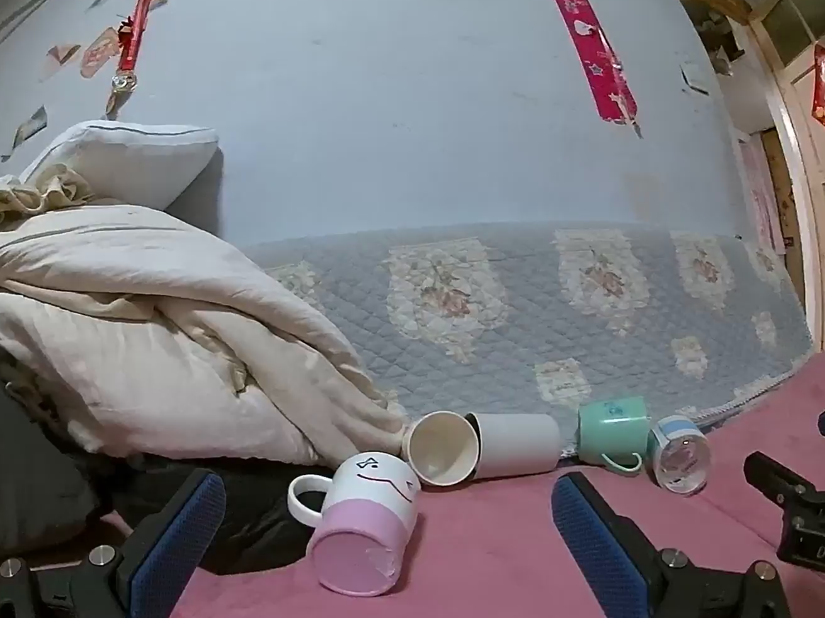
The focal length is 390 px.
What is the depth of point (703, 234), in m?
0.60
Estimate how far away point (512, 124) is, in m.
0.66
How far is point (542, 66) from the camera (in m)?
0.63
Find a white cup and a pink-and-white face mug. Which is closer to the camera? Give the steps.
White cup: at (441, 441), depth ≈ 42.3 cm
Pink-and-white face mug: at (364, 523), depth ≈ 23.3 cm
Depths: 23.3 < 42.3
Closer: pink-and-white face mug
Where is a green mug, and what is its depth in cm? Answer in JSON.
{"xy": [613, 427], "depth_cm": 41.3}
